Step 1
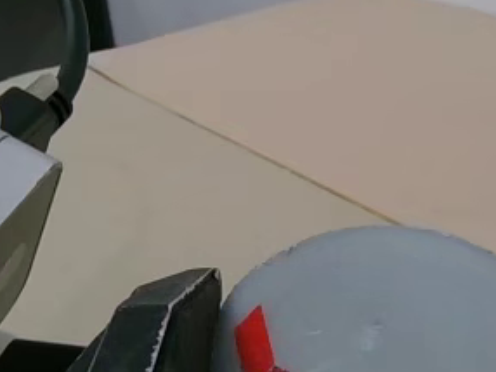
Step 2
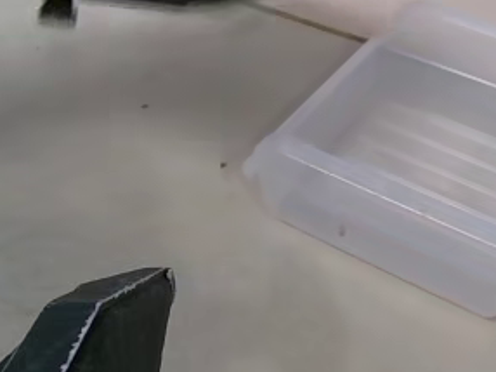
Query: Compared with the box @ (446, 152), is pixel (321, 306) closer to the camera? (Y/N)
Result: Y
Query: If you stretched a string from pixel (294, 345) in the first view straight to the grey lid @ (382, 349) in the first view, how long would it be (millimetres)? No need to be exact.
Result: about 11 millimetres
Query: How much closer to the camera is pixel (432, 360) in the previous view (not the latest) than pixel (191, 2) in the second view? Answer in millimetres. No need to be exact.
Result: 180 millimetres
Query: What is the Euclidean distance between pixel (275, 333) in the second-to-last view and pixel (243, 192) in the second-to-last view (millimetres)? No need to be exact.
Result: about 342 millimetres
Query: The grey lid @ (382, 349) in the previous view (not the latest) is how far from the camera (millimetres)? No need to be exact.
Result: about 84 millimetres
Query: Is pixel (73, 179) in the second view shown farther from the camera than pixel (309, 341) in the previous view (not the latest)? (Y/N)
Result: Y
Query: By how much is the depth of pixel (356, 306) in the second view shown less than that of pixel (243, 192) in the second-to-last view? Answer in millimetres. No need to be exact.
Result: 207 millimetres
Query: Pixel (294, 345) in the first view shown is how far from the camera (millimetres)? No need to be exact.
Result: about 87 millimetres
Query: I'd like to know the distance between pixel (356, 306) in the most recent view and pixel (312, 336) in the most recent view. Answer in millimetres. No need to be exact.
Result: about 19 millimetres
